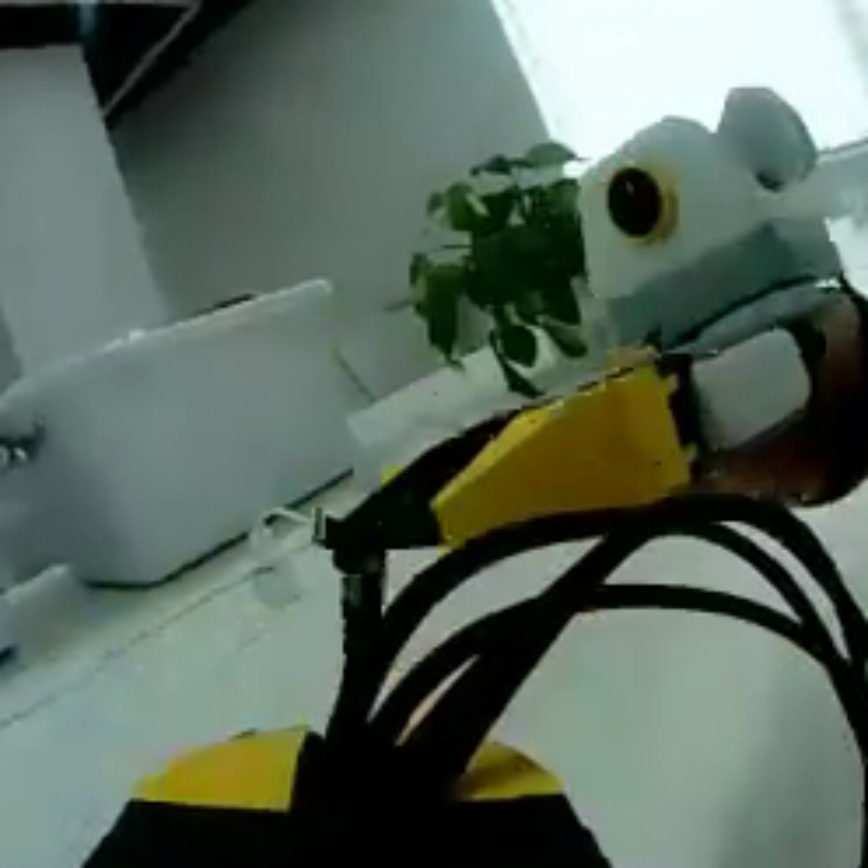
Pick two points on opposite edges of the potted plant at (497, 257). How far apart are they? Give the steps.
Physical span ≈ 29.8 cm
Endpoints: (497, 159), (497, 358)
Apparent span = 358 - 159 = 199 px
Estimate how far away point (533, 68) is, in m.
2.531
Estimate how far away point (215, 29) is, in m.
3.576
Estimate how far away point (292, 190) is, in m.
3.503
